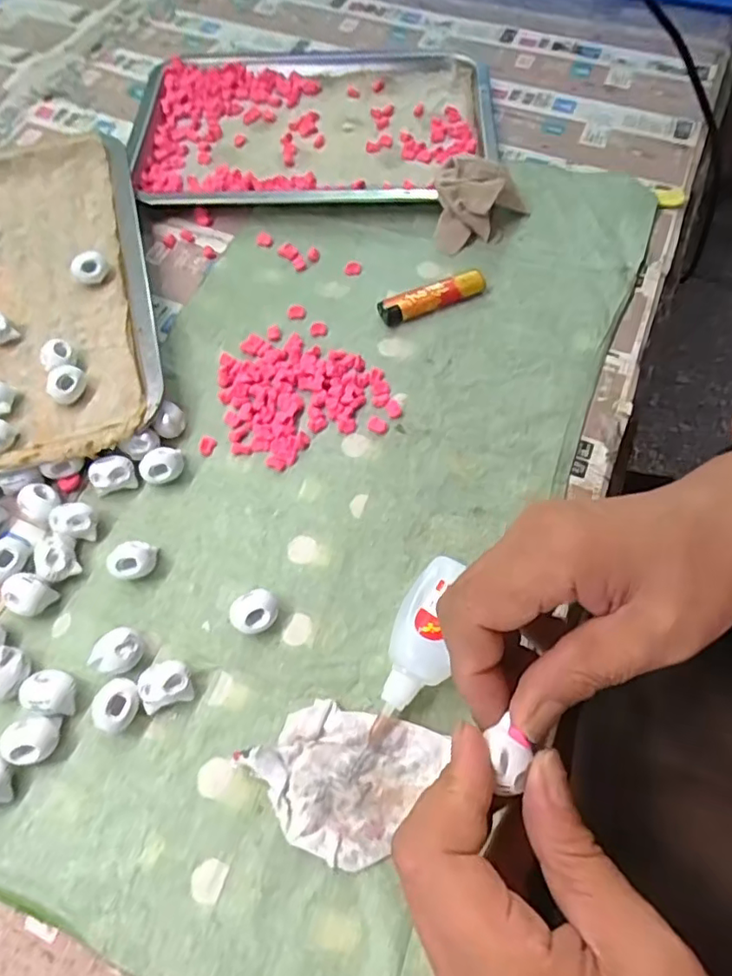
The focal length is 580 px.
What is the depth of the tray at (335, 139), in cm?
50.0
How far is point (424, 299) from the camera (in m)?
0.414
